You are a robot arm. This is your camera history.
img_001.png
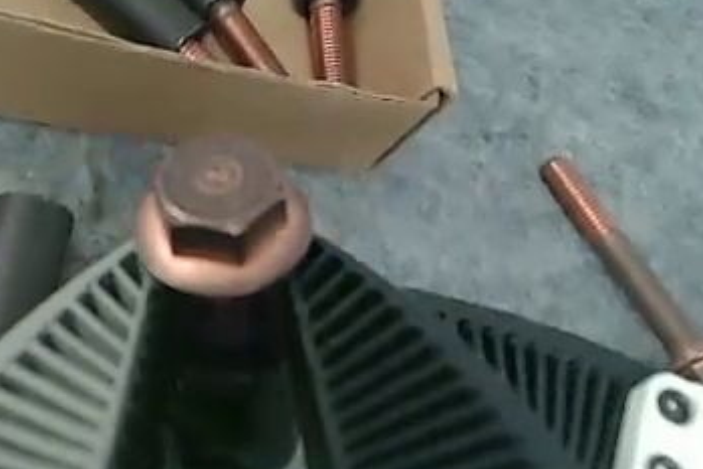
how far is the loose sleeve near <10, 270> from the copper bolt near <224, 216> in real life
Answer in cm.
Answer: Approx. 6.3 cm
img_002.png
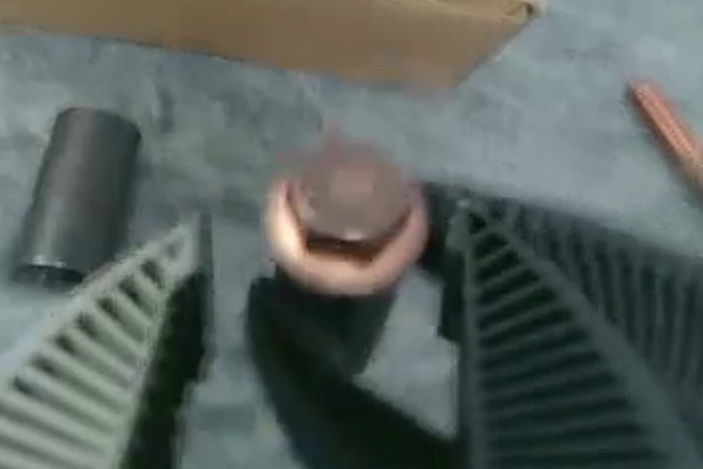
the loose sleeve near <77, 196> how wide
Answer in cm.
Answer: Approx. 1.6 cm
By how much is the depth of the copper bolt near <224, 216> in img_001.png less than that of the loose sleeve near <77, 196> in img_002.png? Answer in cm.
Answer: 4.4 cm
